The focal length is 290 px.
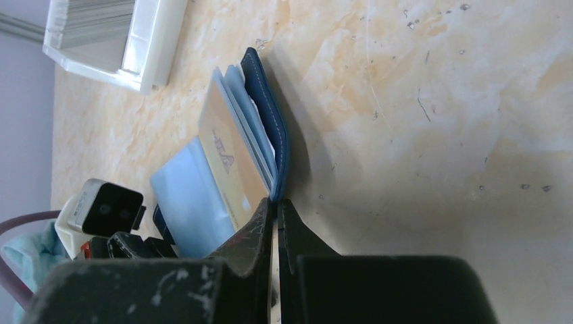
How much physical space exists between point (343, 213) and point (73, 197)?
0.21m

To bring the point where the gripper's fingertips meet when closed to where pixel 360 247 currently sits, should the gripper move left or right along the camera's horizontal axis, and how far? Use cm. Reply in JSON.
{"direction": "right", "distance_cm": 3.9}

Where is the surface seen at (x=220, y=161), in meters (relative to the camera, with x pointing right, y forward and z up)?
(-0.042, 0.187, 0.001)

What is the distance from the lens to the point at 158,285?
0.104 ft

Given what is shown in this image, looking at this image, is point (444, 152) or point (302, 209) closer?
point (444, 152)

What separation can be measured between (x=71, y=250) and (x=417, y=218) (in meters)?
0.23

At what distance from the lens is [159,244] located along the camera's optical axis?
23.4 centimetres

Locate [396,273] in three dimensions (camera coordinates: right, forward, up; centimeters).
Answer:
(1.2, 3.3, -1.2)

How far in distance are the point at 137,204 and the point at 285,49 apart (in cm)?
18.2

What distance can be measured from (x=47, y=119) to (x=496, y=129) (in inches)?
33.34

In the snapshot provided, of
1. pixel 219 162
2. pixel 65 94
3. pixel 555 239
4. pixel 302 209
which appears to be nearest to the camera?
pixel 555 239

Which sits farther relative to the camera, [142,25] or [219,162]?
[142,25]

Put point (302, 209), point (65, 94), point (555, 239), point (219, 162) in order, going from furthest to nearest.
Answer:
point (65, 94) → point (219, 162) → point (302, 209) → point (555, 239)

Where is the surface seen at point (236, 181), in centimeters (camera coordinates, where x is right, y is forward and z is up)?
(-3.0, 17.4, -1.1)

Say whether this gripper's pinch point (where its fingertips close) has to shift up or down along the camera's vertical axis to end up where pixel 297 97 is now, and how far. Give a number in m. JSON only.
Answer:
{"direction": "up", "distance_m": 0.060}

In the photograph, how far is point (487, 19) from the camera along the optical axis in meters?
0.11

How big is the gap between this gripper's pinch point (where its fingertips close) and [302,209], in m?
0.02

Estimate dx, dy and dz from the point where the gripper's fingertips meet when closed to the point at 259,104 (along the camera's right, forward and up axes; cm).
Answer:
(-1.1, 1.8, 5.4)

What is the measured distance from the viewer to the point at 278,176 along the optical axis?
0.15 m

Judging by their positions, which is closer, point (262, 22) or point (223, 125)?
point (223, 125)

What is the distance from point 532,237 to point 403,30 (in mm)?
98

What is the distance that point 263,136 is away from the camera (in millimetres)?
156

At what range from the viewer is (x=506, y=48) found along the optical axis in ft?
0.35

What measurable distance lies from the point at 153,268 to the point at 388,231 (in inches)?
4.60

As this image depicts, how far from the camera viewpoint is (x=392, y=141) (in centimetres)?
13.3

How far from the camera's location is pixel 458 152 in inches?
4.50

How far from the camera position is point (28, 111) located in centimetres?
64.7
